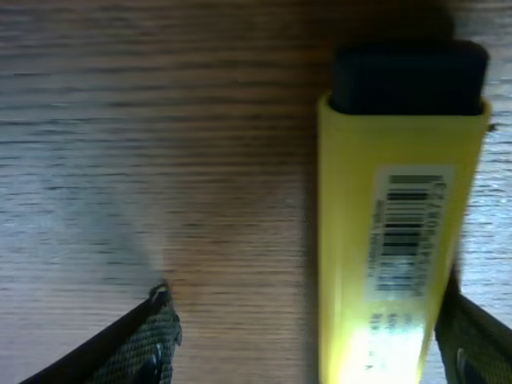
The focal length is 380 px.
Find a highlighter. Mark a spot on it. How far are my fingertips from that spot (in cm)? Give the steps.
Where the fingertips would meet: pixel (308, 311), depth: about 9.5 cm
Highlighter: pixel (404, 110), depth: about 5.9 cm
Ahead = object depth - fingertip depth = 5.9 - 9.5 = -3.6 cm
Right of the fingertips: about 1.5 cm
Down from the fingertips: about -4.5 cm
Total distance = sqrt(ahead^2 + right^2 + down^2) = sqrt((-3.6)^2 + 1.5^2 + (-4.5)^2) = 6.0 cm
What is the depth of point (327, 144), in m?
0.06
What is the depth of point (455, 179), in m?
0.06
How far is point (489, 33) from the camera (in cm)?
6.3
